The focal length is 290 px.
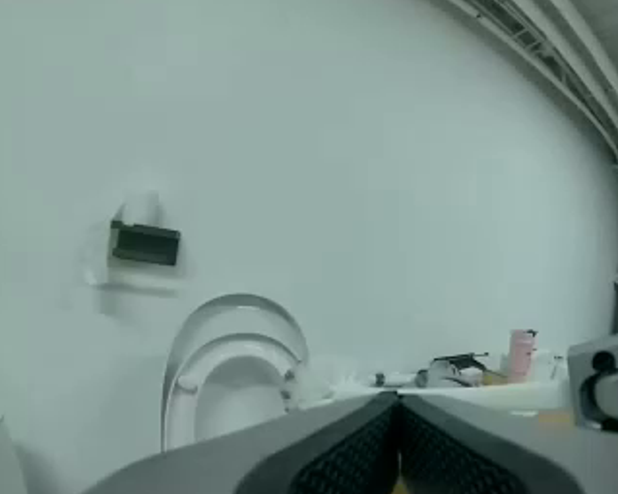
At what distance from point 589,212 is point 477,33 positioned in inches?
68.96

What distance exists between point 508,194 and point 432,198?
22.88 inches

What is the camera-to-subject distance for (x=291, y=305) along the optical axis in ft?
3.20

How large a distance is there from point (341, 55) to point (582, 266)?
7.478 feet

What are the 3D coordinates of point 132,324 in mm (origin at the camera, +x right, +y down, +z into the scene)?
(-526, 221, 831)

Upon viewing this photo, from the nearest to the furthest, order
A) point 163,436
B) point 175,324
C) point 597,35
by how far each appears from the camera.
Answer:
1. point 163,436
2. point 175,324
3. point 597,35

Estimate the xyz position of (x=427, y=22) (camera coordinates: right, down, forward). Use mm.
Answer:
(537, -1167, 1193)

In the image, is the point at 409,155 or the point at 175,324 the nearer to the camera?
the point at 175,324

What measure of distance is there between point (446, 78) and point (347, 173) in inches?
31.07

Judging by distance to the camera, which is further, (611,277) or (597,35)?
(611,277)

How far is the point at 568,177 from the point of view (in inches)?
62.75

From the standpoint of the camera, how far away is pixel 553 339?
57.35 inches

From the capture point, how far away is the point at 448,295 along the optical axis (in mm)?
1171

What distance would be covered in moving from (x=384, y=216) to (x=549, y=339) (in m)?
1.50

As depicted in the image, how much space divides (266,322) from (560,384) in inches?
27.50

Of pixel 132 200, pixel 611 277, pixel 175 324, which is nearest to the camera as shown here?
pixel 132 200

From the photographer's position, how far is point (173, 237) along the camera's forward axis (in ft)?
2.63

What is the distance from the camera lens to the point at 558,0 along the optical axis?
883 millimetres

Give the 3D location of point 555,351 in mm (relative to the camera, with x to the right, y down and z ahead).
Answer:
(1635, 740, 1466)

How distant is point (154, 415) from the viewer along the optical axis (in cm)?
82.8

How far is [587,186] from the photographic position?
1.72m

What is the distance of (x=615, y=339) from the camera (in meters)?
0.10

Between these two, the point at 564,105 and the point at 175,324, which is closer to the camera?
the point at 175,324
